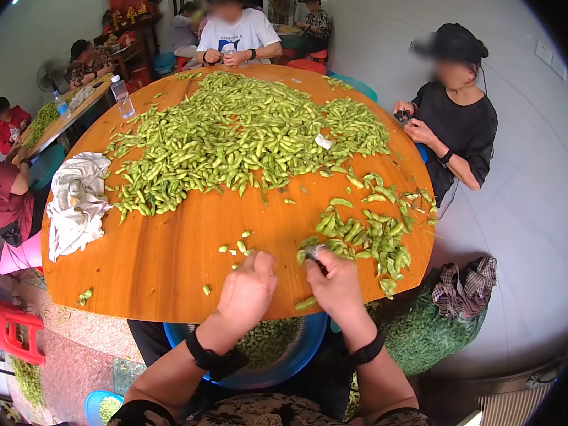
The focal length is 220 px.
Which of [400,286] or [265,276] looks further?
[400,286]

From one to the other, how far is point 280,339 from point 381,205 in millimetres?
448

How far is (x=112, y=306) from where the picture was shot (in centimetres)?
28.8

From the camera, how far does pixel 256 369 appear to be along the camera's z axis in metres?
0.46

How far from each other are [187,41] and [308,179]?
253.4 cm

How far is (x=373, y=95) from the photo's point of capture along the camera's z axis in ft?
4.87

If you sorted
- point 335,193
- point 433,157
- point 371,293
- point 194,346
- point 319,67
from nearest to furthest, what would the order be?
point 194,346, point 371,293, point 335,193, point 433,157, point 319,67

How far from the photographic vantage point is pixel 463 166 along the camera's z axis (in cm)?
58.3

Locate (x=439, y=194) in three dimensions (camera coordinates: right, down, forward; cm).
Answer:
(71.5, -8.1, 80.9)

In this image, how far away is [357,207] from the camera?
464 millimetres

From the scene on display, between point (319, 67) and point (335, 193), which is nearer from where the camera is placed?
point (335, 193)

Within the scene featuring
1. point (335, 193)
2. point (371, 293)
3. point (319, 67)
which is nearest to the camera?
point (371, 293)

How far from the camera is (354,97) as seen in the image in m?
0.79

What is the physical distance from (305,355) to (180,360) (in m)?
0.33

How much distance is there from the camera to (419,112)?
0.78 m

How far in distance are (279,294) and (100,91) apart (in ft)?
5.18

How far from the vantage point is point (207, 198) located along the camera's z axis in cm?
44.5

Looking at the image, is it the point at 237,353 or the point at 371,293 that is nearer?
the point at 237,353

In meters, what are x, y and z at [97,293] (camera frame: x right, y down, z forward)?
(-0.364, 0.162, 0.290)

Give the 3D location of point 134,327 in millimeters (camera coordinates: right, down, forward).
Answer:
(-359, 284, 386)

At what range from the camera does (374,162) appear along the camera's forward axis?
1.840 feet

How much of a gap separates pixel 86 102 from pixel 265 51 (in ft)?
3.74

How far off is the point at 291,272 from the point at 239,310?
0.426ft
